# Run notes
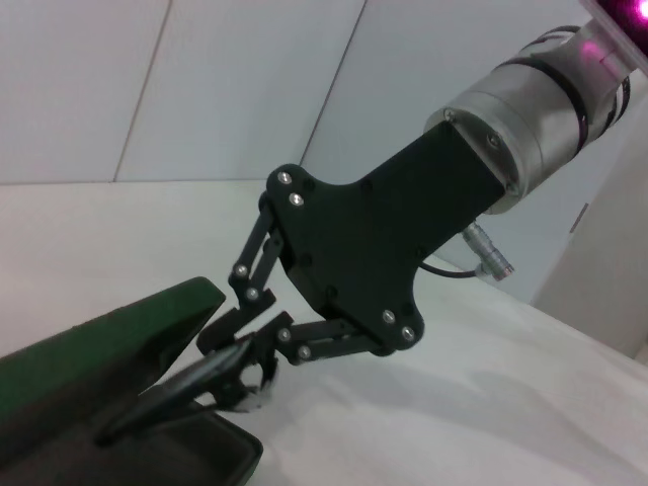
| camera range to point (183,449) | 286 millimeters |
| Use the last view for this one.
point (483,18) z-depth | 813 millimeters |
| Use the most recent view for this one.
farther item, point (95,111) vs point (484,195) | point (95,111) |
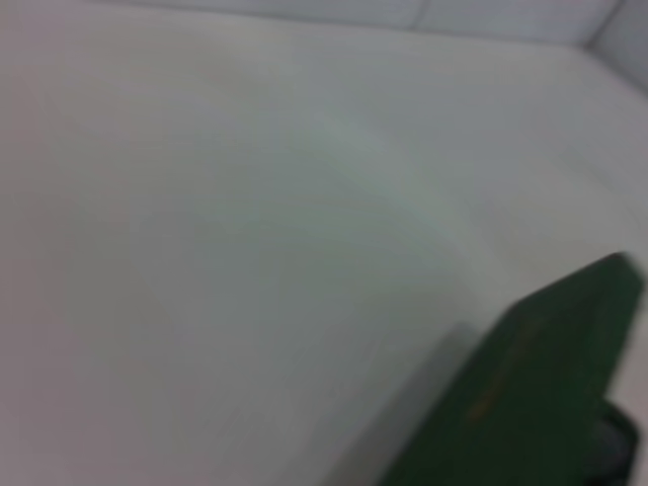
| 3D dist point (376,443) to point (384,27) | 425 millimeters |
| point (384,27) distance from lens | 559 millimeters |
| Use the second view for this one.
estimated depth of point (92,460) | 188 millimeters |
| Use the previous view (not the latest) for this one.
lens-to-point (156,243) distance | 514 millimeters |
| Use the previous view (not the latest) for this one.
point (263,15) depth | 685 millimeters |
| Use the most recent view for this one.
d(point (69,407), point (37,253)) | 66 millimeters |
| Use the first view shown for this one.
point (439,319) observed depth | 626 millimeters |
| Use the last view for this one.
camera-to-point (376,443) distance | 235 millimeters |
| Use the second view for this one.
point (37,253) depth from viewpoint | 234 millimeters |
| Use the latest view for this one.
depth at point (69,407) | 197 millimeters |
